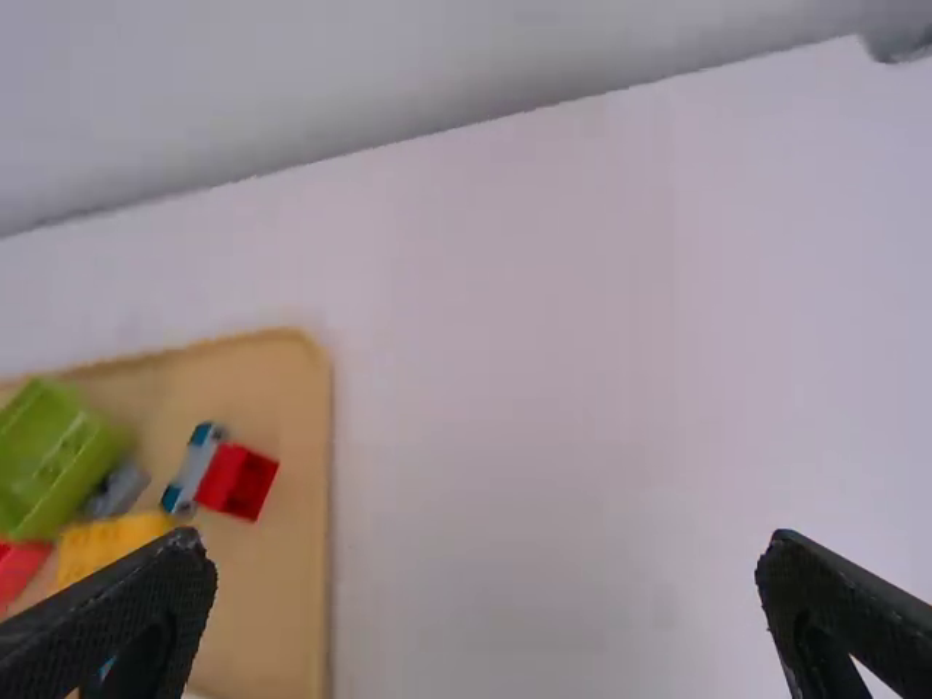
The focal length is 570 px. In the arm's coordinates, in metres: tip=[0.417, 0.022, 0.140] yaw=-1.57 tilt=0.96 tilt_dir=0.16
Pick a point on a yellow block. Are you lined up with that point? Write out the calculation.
Yellow block: pixel (92, 545)
Going straight down, the gripper lands at: (568, 617)
Gap right in the image ~ -0.229 m
Gap up in the image ~ 0.032 m
Image right, in the arm's axes = (cos(yaw), sin(yaw)) = (cos(-1.57), sin(-1.57)) = (0.001, -1.000)
Image up, in the arm's axes = (-sin(yaw), cos(yaw)) = (1.000, 0.001)
Move = gap right * image right + gap up * image up = -0.229 * (0.001, -1.000) + 0.032 * (1.000, 0.001) = (0.032, 0.229) m
Goal = tip + move = (0.417, 0.022) + (0.032, 0.229) = (0.449, 0.251) m
Distance to move = sqrt(0.032**2 + 0.229**2) = 0.231 m
Lined up (within 0.02 m)? 0.231 >= 0.02, so no
